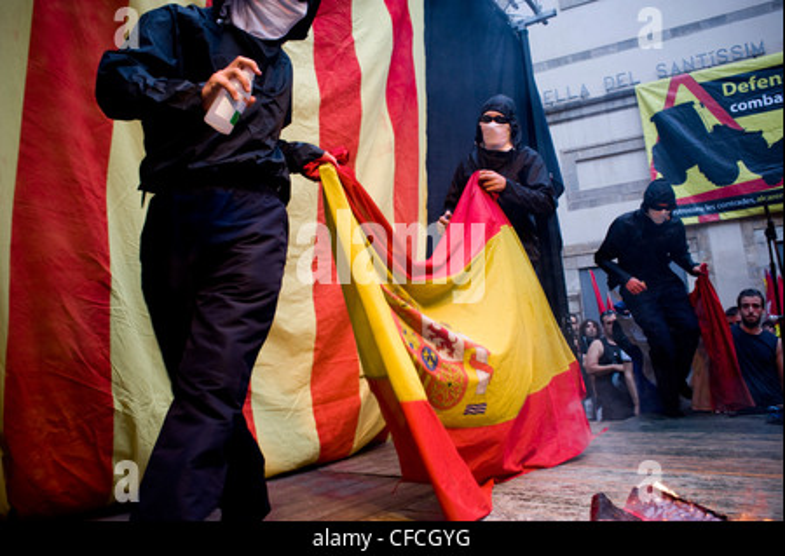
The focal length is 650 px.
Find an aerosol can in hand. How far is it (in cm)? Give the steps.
Location: (229, 105)
Edge pixels: (215, 128), (252, 70)
Apparent size = √((252 − 215)² + (128 − 70)²) = 69 px
True size ≈ 17.5 cm
Depth = focal length × true size ÷ apparent size = 650 × 17.5 ÷ 69 = 164.9 cm
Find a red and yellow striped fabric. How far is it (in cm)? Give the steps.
Location: (457, 345)
Edge pixels: (349, 171), (520, 471)
Apparent size = √((520 − 349)² + (471 − 171)²) = 345 px
True size ≈ 123.0 cm
Depth = focal length × true size ÷ apparent size = 650 × 123.0 ÷ 345 = 231.7 cm
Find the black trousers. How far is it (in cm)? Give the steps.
Location: (210, 345)
Edge pixels: (199, 520), (217, 189)
Apparent size = √((217 − 199)² + (520 − 189)²) = 331 px
True size ≈ 91.5 cm
Depth = focal length × true size ÷ apparent size = 650 × 91.5 ÷ 331 = 179.7 cm
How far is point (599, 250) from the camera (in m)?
2.426
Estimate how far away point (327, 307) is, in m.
3.197
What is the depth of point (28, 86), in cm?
228.2
